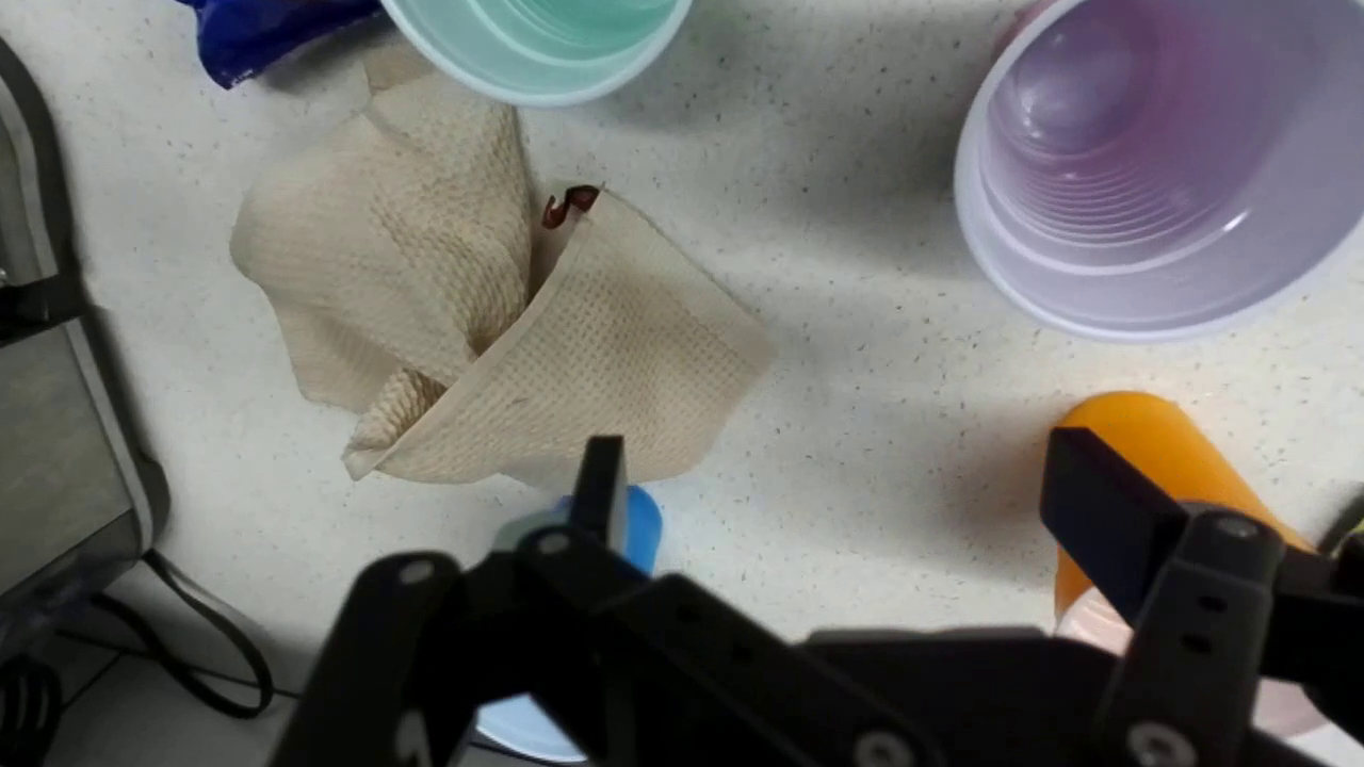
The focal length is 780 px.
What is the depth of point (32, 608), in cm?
42.9
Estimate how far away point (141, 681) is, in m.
0.587
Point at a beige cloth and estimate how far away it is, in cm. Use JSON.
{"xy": [380, 238], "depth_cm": 31.0}
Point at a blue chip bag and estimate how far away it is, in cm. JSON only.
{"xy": [253, 30], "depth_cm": 29.3}
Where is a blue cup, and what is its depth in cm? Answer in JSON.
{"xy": [537, 51], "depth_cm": 22.3}
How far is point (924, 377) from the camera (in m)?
0.350
